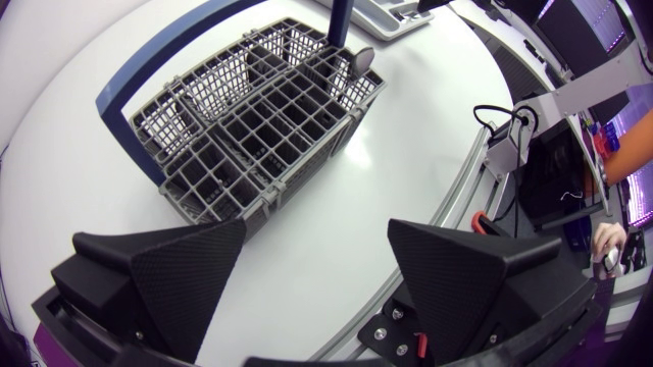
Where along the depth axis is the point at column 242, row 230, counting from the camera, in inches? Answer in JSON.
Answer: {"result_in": 4.0}
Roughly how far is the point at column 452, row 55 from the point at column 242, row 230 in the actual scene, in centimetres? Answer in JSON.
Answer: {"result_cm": 61.7}
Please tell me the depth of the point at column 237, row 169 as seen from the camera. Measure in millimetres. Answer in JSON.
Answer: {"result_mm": 161}
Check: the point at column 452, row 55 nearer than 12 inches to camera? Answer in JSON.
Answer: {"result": false}
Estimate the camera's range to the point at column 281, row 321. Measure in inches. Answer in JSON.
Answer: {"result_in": 8.8}
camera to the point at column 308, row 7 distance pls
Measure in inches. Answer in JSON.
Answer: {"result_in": 17.4}
